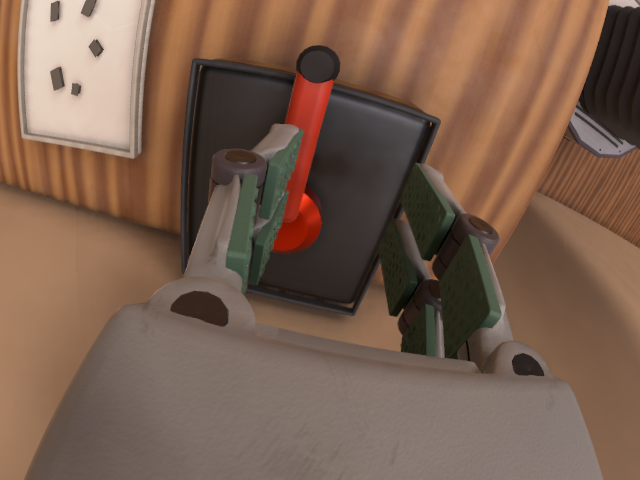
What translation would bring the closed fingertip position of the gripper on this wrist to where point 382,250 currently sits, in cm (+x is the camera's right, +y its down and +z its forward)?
(2.1, 1.7, 2.2)

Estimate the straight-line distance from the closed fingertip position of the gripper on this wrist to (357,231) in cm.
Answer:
10.4

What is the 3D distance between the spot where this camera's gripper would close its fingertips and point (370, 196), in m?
0.091

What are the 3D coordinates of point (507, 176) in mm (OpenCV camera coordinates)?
(172, -58, 245)

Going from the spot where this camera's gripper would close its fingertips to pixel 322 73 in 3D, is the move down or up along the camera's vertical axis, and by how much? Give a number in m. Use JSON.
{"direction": "up", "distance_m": 0.068}

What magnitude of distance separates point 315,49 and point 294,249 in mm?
125

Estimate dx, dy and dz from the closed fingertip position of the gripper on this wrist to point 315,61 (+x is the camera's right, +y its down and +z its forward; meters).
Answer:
(-0.012, -0.073, 0.002)

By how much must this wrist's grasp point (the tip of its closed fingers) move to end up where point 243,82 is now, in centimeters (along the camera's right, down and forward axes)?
(-5.8, -8.7, 4.6)

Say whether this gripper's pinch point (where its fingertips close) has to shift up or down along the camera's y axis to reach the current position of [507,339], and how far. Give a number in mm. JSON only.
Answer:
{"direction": "down", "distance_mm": 34}

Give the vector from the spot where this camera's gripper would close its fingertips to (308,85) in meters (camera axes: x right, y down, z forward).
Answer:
(-0.016, -0.063, 0.010)

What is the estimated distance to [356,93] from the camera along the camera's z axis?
168mm

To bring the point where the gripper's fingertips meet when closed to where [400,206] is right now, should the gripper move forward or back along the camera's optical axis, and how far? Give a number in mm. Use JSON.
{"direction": "forward", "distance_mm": 81}

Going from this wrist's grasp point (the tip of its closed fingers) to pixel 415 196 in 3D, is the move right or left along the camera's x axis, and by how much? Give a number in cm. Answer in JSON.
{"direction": "right", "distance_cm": 2.8}

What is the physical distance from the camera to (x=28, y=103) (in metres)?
0.210

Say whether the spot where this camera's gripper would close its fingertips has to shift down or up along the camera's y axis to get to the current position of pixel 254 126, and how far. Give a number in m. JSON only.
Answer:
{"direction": "up", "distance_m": 0.062}

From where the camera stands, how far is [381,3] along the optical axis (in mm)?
178

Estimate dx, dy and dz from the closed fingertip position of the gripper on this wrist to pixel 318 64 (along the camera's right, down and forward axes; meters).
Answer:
(-0.011, -0.072, 0.003)

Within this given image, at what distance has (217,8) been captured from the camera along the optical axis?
0.183 metres
